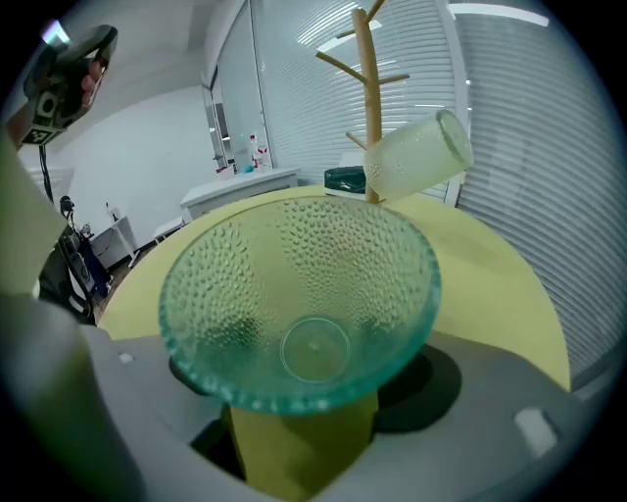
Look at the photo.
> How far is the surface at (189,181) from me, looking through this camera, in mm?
About 2007 mm.
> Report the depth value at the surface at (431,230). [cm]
About 21.3 cm.
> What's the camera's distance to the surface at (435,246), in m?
About 0.178 m.
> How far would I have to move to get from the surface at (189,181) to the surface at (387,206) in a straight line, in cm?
About 303.0 cm.
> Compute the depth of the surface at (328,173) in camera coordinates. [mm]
About 381 mm.
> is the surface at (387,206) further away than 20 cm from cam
Yes.
